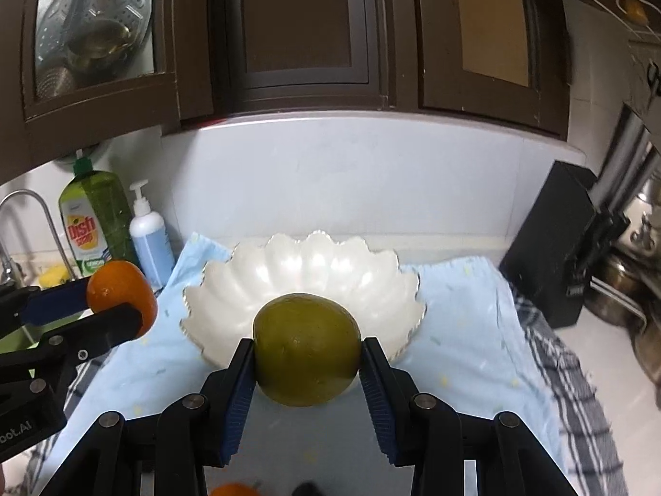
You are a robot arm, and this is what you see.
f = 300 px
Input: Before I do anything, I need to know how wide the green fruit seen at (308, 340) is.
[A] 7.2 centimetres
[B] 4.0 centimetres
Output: B
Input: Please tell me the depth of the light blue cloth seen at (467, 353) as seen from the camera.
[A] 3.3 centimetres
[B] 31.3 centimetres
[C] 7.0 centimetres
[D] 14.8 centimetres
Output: B
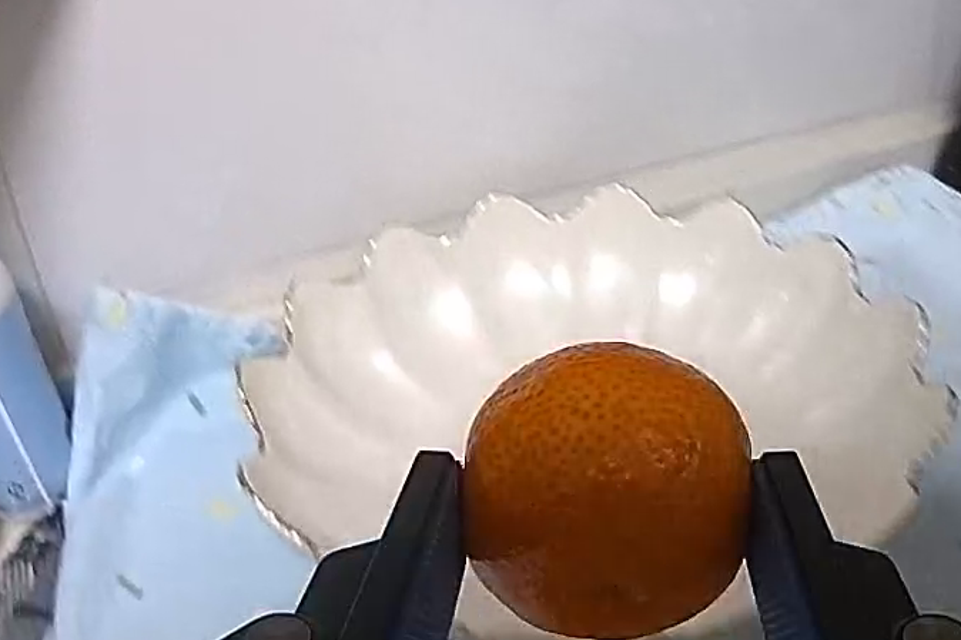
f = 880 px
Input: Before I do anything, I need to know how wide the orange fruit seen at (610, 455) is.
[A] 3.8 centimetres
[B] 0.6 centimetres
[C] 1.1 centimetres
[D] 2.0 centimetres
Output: A
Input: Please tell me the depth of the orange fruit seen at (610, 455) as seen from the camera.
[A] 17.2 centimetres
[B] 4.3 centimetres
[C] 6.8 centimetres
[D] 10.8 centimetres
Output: D
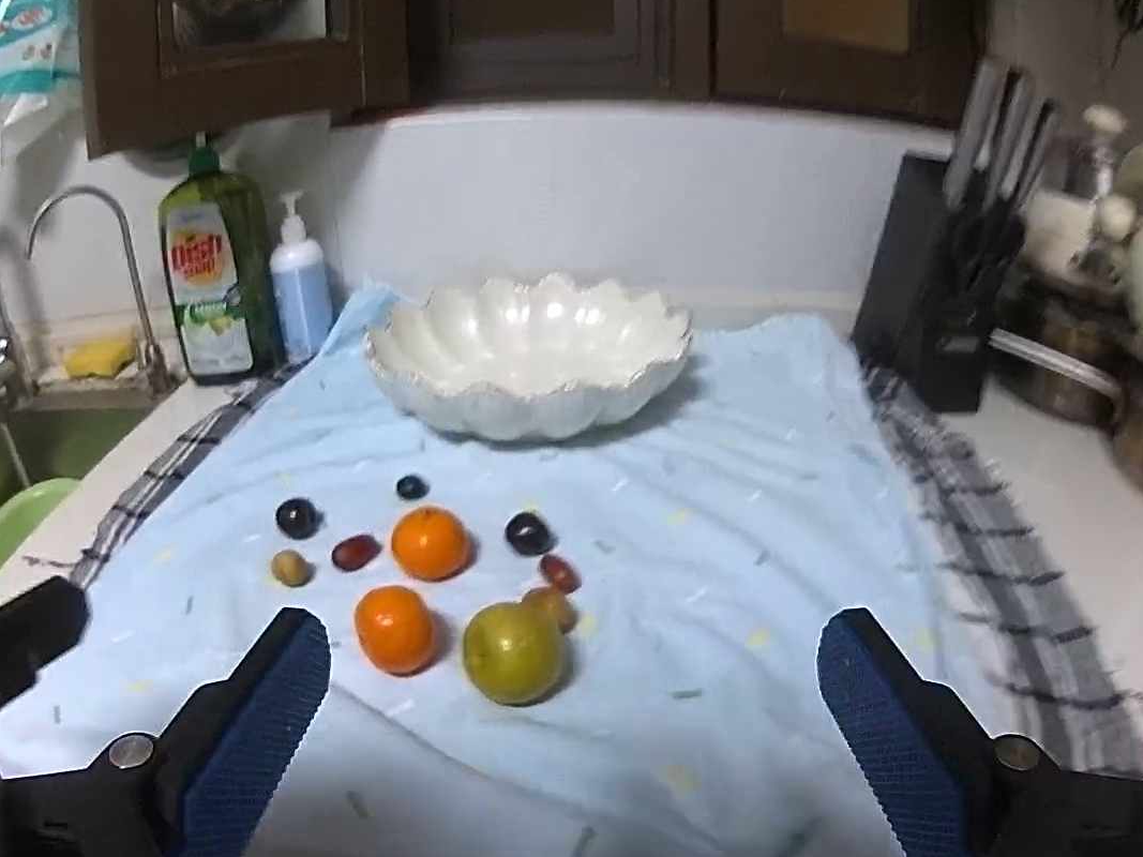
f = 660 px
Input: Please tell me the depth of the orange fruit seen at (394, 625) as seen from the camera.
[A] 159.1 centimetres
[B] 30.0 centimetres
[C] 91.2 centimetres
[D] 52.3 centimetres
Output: B
